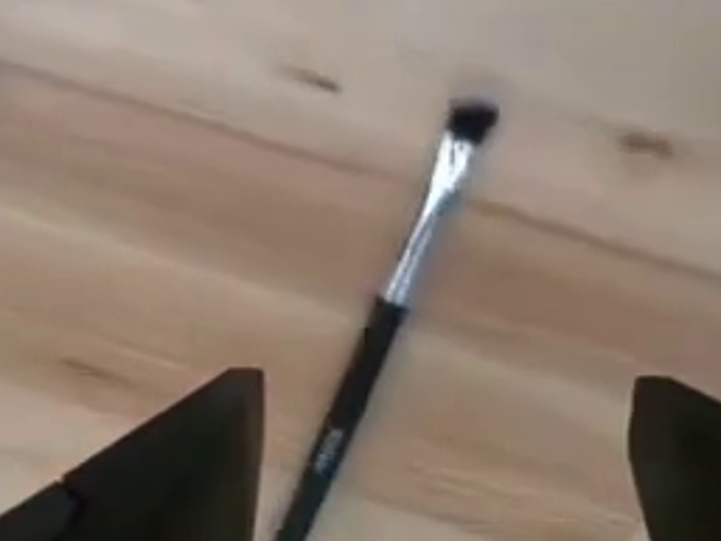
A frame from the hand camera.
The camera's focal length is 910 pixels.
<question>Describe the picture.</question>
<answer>A brush with a black handle, silver metal ferrule and dark bristles lies on a light wooden surface between two dark gripper fingers.</answer>
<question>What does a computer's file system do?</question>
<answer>It organizes how files are stored and found on a storage device.</answer>
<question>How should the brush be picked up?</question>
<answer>Grip it gently by the handle and avoid squashing the bristles.</answer>
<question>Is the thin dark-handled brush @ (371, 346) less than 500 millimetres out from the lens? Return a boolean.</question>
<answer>True</answer>
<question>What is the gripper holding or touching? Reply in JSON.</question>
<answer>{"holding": null, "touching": null}</answer>
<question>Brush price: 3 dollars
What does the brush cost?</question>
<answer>3 dollars</answer>
